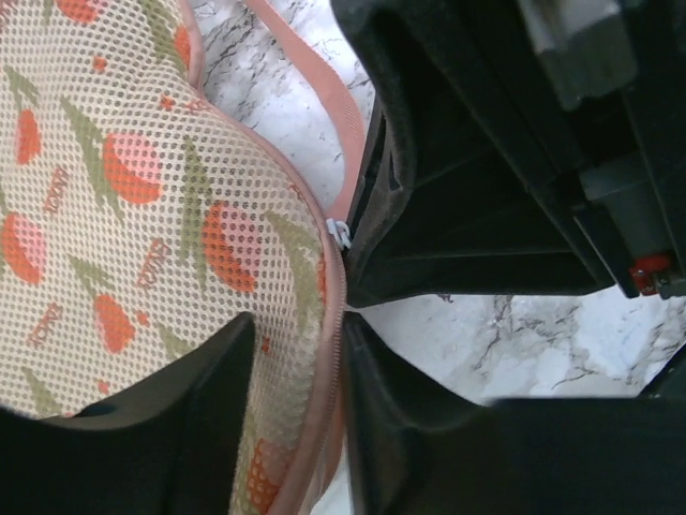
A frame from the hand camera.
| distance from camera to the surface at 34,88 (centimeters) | 17 |
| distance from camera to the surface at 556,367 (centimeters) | 21 |
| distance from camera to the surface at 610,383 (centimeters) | 21 |
